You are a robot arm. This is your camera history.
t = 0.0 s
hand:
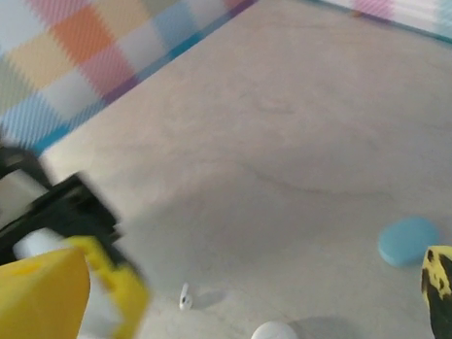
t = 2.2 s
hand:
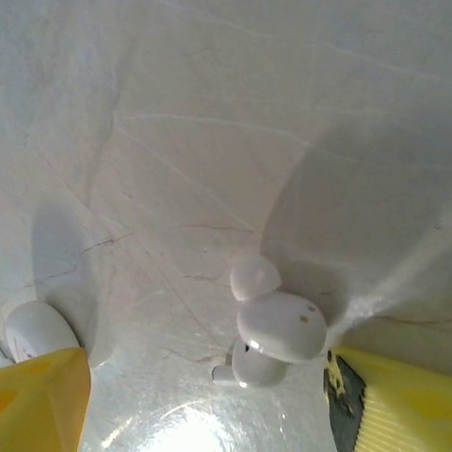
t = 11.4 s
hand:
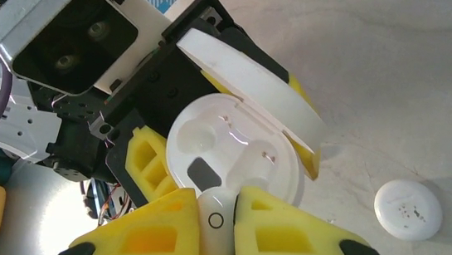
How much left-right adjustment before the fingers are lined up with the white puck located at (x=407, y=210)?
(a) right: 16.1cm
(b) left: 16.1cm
a
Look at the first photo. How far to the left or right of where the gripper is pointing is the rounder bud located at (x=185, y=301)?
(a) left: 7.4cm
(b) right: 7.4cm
a
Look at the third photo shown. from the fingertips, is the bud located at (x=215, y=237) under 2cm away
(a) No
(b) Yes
b
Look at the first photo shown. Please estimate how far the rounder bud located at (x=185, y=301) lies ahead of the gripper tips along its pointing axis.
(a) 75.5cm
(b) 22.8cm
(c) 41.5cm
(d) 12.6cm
b
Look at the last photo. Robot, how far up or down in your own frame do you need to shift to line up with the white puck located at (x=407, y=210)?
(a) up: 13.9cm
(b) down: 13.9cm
b
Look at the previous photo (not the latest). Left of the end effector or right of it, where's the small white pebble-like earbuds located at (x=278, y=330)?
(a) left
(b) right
b
